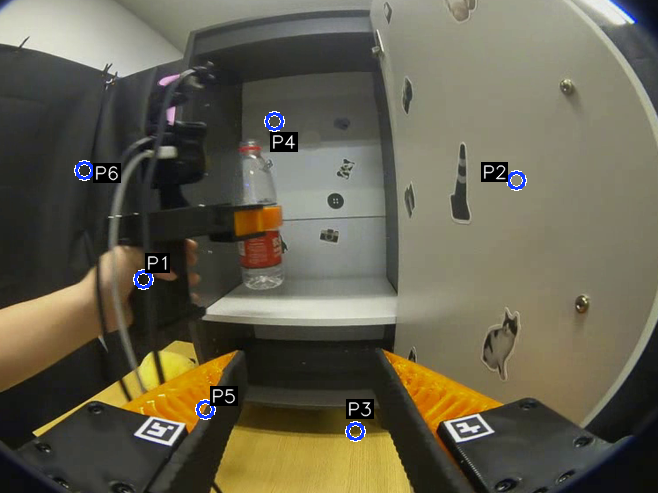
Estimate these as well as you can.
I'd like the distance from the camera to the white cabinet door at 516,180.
12.0 cm
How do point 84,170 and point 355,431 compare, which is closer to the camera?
point 355,431
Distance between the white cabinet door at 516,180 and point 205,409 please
18.6 cm
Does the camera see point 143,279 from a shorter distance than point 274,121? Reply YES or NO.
YES
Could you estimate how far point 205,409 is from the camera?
8.3 cm
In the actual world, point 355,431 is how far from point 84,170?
117.4 cm
